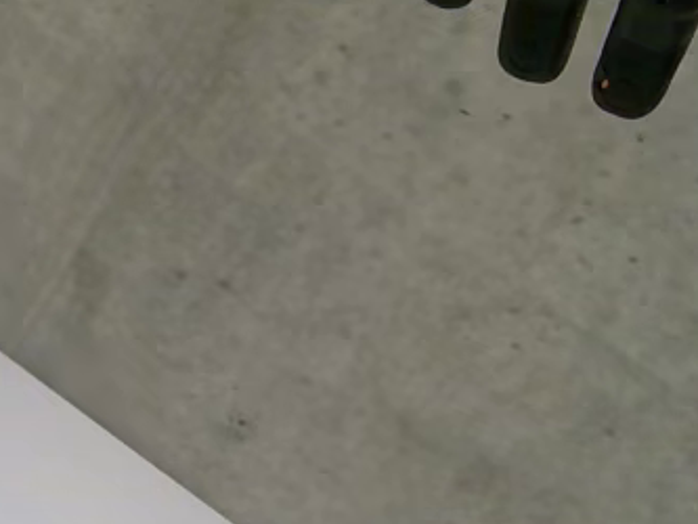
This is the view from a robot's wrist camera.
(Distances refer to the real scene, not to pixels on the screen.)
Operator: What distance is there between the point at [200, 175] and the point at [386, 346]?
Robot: My estimate is 8.3 in.
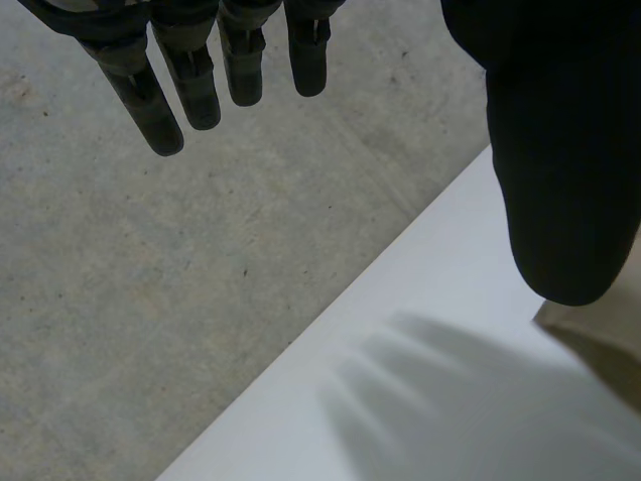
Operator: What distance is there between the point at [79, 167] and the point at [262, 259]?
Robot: My estimate is 8.9 in.
